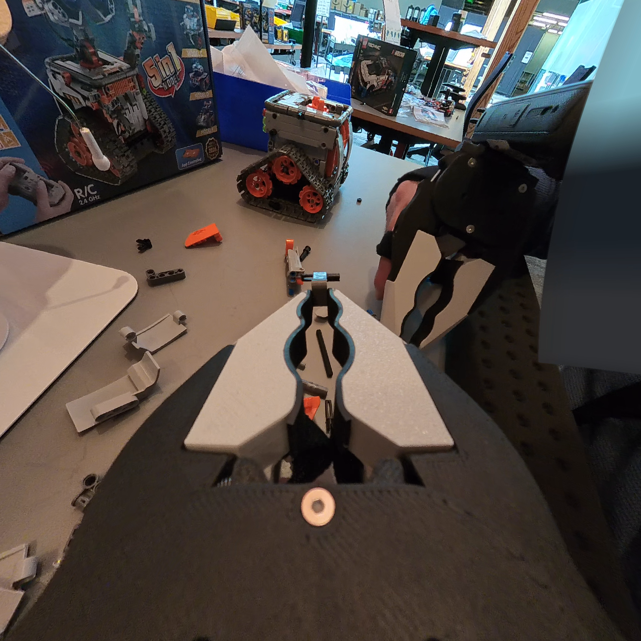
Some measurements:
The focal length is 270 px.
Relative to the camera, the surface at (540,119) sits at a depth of 122mm.
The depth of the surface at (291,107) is 313mm.
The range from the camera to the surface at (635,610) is 145mm.
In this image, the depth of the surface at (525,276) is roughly 339mm.
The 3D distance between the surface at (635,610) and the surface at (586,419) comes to 112mm.
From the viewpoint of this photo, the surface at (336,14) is 4197mm away.
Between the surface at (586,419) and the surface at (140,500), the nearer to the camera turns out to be the surface at (140,500).
